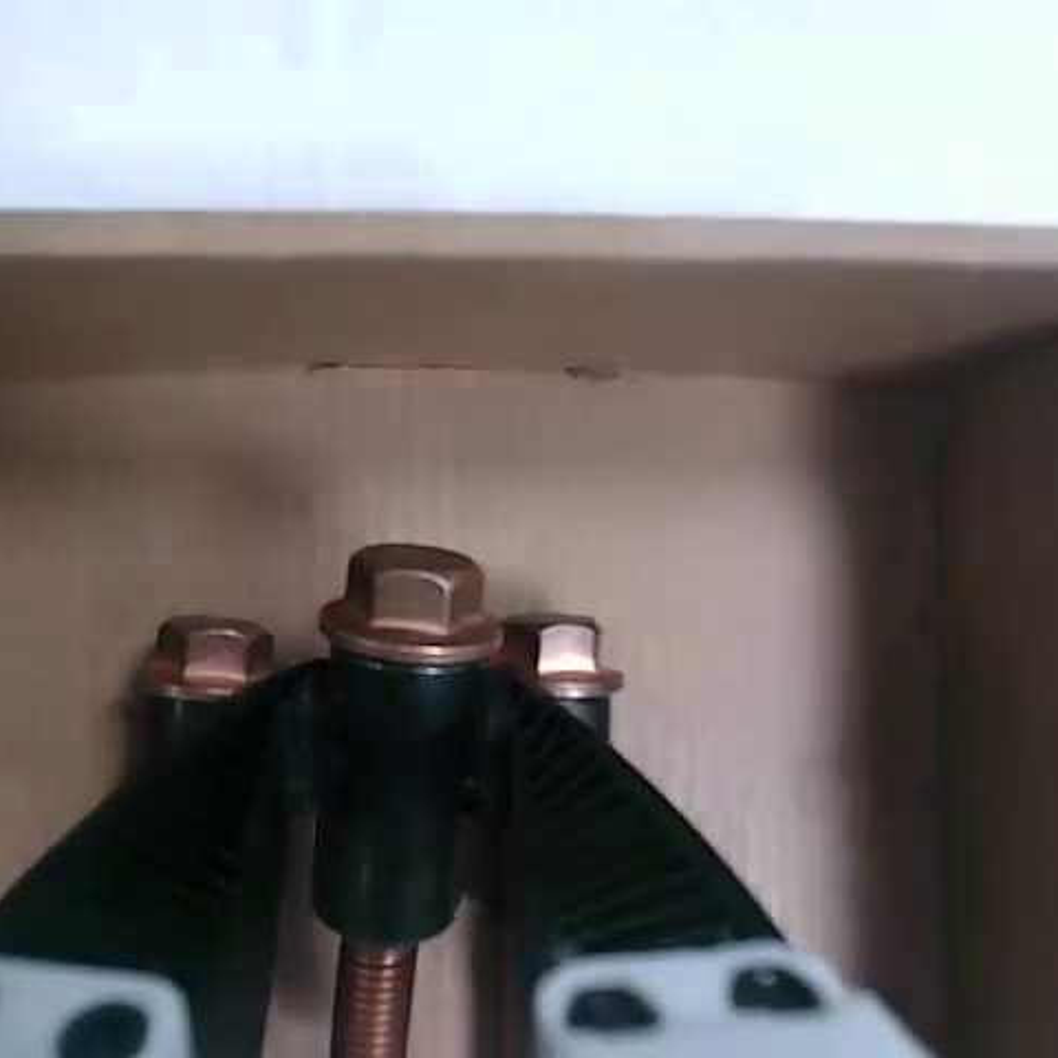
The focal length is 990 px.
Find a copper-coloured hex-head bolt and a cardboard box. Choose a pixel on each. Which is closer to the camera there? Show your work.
Copper-coloured hex-head bolt: at (411, 605), depth ≈ 11.3 cm
Cardboard box: at (807, 452), depth ≈ 14.3 cm
Compare the depths: 11.3 < 14.3
Answer: copper-coloured hex-head bolt
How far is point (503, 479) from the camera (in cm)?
14.0
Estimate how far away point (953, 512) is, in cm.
14.1
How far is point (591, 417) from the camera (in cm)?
14.1
